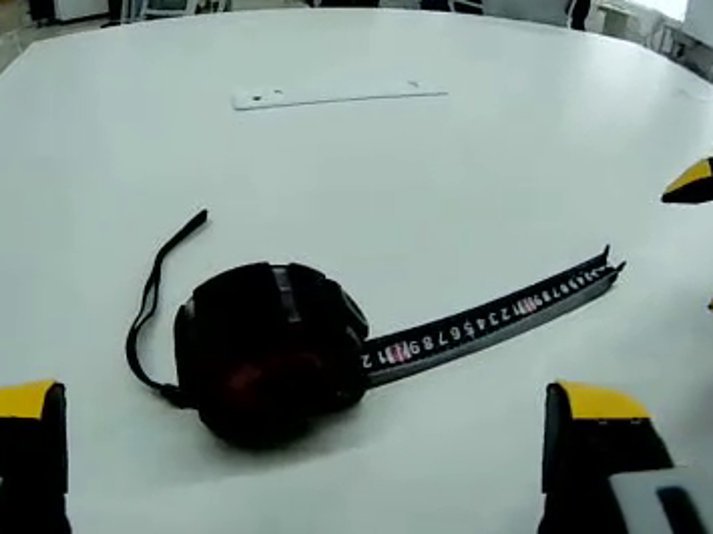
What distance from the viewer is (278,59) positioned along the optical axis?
604 mm

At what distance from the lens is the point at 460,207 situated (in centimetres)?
36.0

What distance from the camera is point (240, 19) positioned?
810mm

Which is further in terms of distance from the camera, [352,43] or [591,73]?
[591,73]

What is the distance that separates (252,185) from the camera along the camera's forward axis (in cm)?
35.4

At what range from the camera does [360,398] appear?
22.2 cm

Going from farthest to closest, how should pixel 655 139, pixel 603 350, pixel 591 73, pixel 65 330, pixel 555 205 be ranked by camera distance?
1. pixel 591 73
2. pixel 655 139
3. pixel 555 205
4. pixel 603 350
5. pixel 65 330

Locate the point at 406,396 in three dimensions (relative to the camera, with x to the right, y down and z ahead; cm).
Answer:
(2.8, 7.3, 22.9)

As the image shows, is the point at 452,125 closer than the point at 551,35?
Yes

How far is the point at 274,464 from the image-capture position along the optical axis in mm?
193

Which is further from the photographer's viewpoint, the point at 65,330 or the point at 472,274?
the point at 472,274

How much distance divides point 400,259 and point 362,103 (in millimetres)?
279

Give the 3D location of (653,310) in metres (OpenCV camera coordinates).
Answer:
(0.243, 0.046, 0.287)

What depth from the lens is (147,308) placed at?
9.72 inches

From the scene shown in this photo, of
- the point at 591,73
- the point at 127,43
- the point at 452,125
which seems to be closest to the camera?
the point at 452,125

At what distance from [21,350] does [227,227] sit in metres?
0.179

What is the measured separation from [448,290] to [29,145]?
18.36 inches

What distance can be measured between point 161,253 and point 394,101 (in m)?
0.366

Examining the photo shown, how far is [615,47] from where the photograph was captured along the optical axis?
118.2cm

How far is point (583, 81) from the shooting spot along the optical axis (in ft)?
2.404

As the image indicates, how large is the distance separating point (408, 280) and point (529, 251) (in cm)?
11.1

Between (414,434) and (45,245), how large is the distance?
29.5cm

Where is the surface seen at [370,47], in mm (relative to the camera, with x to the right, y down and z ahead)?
(30, -397, 701)
